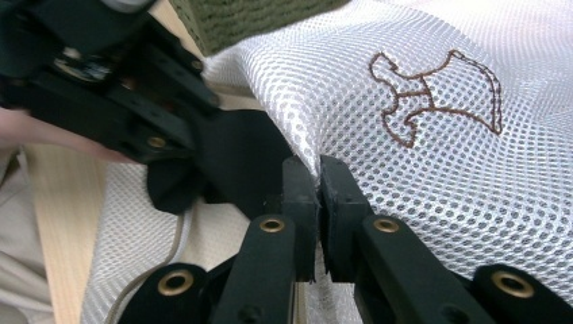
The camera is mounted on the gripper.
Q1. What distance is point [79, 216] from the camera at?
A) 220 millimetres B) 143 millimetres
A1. A

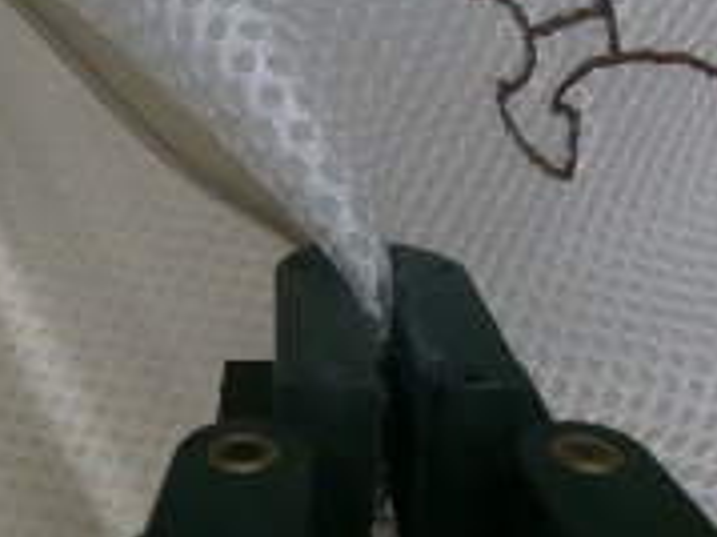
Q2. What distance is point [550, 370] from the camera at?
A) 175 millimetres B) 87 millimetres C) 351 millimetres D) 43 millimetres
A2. A

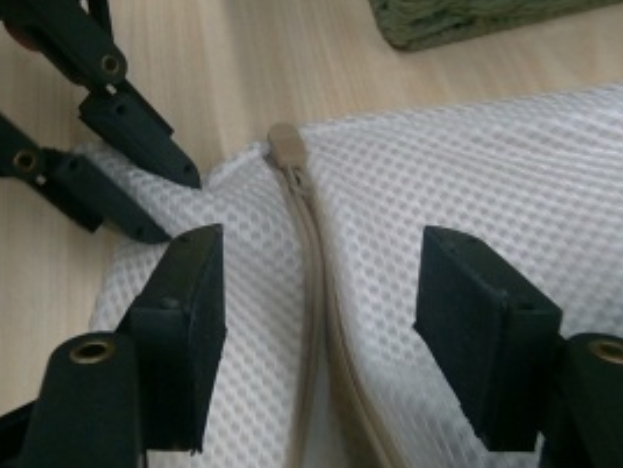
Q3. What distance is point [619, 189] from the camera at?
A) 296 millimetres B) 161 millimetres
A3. B

